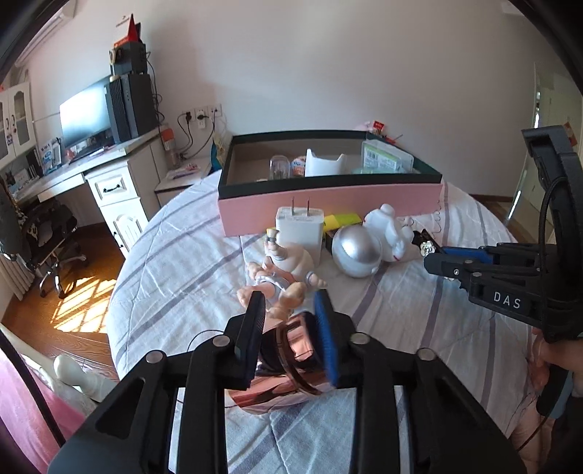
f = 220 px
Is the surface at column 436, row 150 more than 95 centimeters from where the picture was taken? Yes.
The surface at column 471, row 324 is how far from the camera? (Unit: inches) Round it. 5 inches.
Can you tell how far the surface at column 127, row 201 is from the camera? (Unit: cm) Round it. 89 centimeters.
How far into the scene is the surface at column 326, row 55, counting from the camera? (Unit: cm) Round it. 102 centimeters.
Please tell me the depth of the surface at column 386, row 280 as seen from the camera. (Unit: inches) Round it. 7 inches.
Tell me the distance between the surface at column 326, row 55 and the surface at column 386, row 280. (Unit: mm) 1440 millimeters.
